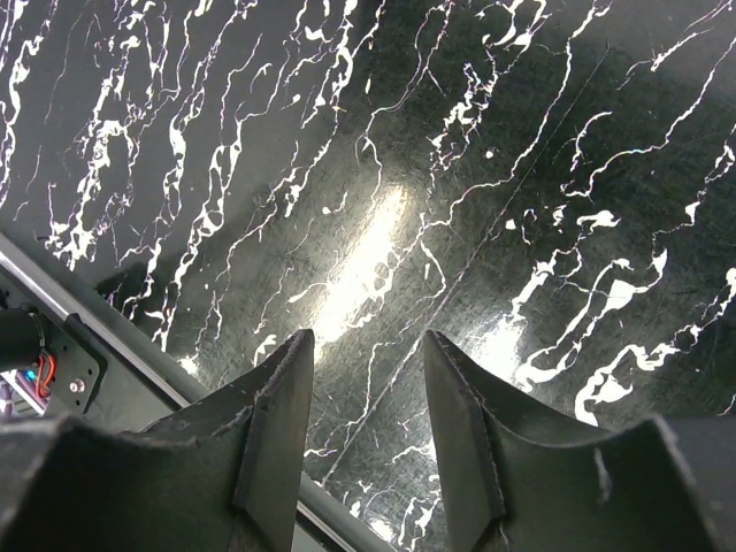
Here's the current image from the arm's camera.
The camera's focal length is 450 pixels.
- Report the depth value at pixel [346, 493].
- 36.1 centimetres
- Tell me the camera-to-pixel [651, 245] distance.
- 27.0 centimetres
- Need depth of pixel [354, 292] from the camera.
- 34.3 centimetres
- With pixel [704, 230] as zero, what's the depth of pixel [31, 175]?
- 20.2 centimetres
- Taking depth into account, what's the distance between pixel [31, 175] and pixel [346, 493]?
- 44.7 centimetres
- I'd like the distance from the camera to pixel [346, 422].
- 35.5 centimetres
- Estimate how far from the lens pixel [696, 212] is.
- 26.0 centimetres
